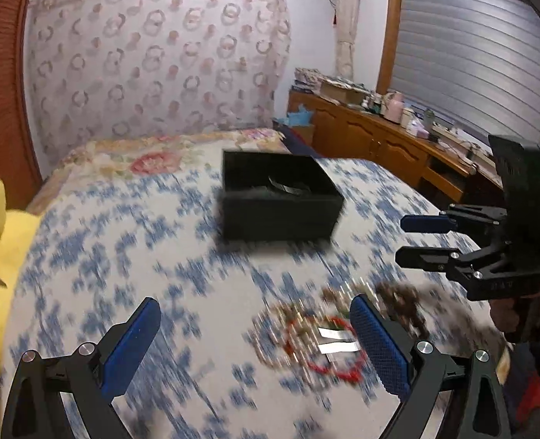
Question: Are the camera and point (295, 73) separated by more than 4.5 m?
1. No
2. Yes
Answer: 1

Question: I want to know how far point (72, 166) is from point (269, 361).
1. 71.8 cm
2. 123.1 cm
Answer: 2

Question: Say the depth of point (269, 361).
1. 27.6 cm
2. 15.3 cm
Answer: 2

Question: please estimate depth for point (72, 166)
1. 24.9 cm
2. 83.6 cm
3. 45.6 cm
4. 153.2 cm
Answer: 2

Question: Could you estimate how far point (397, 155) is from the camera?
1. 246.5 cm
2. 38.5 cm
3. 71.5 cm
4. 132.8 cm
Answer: 4

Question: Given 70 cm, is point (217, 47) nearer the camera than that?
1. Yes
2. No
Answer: 2

